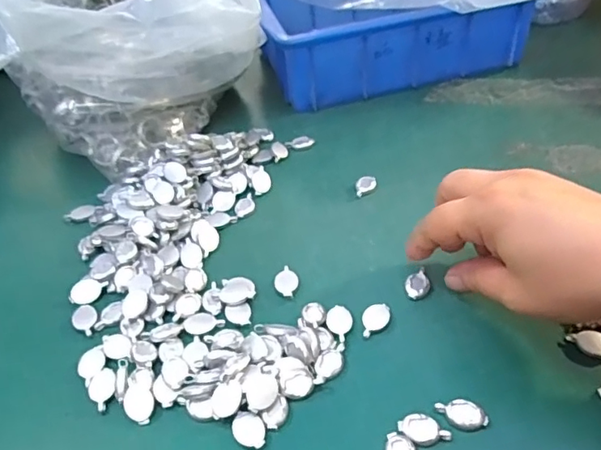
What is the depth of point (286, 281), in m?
0.32
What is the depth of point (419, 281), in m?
0.31
